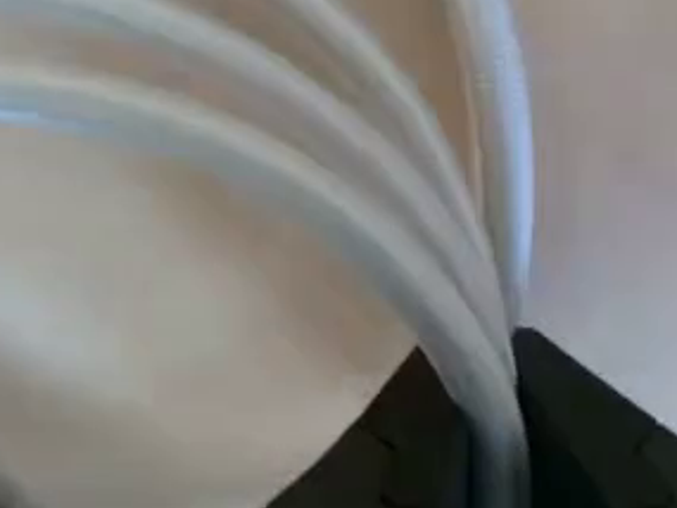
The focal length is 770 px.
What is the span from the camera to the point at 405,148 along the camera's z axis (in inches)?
3.89

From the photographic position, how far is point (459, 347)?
0.083 meters

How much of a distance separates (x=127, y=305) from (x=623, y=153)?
8.1cm

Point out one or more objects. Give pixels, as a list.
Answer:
- white cable coil (143, 112)

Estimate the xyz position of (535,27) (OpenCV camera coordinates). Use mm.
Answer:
(27, -31, 101)

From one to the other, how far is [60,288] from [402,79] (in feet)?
0.218

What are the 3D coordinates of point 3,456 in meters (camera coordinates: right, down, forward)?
(-0.060, 0.036, 0.146)

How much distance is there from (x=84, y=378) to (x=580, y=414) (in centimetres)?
9.0

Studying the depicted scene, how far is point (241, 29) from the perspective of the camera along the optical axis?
10.5 cm

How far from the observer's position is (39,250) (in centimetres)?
12.7

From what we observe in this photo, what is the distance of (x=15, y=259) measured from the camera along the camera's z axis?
0.128 m

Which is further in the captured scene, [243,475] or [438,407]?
[243,475]

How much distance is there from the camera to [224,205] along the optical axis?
0.389ft

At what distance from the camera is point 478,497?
82mm

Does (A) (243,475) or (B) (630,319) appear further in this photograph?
(A) (243,475)

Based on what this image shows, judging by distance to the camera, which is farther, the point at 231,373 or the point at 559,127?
the point at 231,373

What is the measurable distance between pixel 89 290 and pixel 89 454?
0.033 m

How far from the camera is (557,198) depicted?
0.362ft
